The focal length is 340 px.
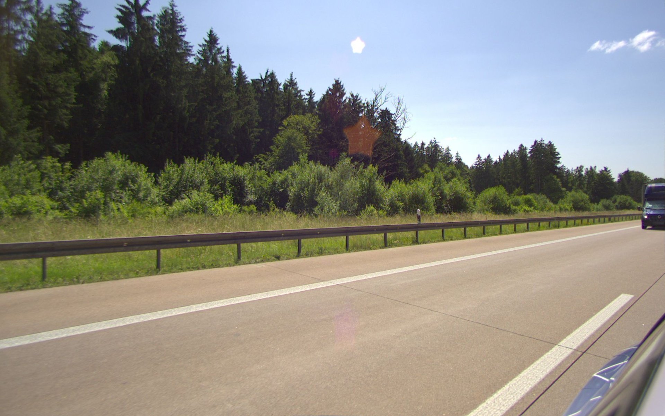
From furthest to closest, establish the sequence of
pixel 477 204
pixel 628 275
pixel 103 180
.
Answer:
pixel 477 204 → pixel 103 180 → pixel 628 275

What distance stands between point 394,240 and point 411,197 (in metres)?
25.4

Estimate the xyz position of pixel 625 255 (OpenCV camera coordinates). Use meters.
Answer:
(8.97, 1.48, 10.37)

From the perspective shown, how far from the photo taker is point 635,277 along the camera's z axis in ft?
23.3

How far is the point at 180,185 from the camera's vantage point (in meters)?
32.2

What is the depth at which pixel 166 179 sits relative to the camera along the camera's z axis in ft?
99.9

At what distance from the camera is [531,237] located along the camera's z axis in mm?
15780

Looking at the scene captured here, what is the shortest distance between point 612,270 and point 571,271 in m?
0.99

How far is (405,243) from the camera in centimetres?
1291

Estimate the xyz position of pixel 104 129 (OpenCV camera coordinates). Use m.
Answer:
(-27.33, -8.77, 42.06)

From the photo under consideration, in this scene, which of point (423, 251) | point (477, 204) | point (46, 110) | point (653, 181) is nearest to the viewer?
point (423, 251)

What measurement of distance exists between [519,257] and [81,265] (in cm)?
1127

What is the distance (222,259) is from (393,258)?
462 centimetres

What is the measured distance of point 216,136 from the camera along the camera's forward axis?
45.9 meters

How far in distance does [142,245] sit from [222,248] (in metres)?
2.79

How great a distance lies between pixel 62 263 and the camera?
801 cm

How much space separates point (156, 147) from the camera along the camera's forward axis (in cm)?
3847

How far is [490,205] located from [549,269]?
180 ft

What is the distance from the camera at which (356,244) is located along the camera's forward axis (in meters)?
12.1

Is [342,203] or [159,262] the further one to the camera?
[342,203]

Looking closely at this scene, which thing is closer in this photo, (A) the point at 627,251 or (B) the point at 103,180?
(A) the point at 627,251

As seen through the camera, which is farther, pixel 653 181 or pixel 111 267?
pixel 653 181

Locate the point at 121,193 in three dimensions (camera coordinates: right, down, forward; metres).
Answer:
(-16.71, -0.81, 27.82)
